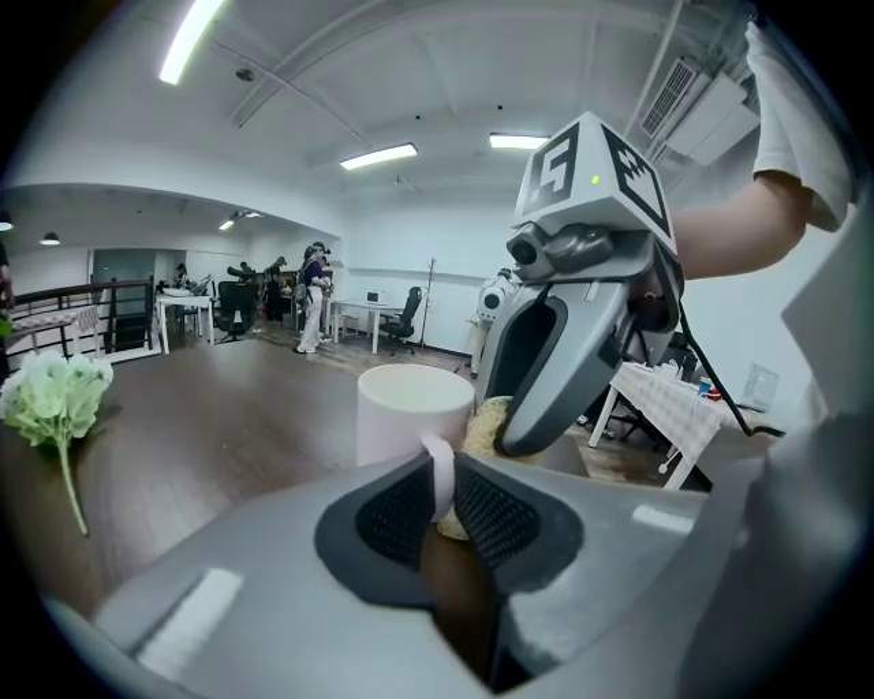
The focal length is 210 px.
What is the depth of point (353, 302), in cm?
344.4
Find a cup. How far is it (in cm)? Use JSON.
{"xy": [411, 415], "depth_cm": 10.1}
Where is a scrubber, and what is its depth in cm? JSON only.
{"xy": [488, 426], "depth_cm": 9.7}
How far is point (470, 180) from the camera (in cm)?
283.6
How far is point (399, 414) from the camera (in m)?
0.101
